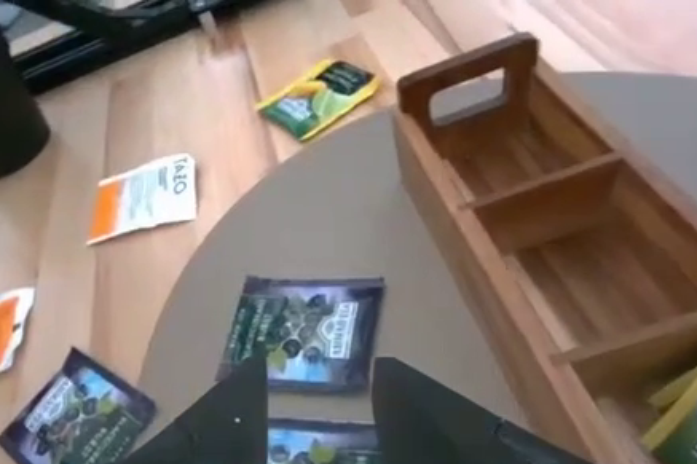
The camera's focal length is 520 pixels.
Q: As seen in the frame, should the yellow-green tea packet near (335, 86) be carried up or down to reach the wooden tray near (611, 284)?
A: down
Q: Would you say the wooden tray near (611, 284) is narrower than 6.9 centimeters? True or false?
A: False.
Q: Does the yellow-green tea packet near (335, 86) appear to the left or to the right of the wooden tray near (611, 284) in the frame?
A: left
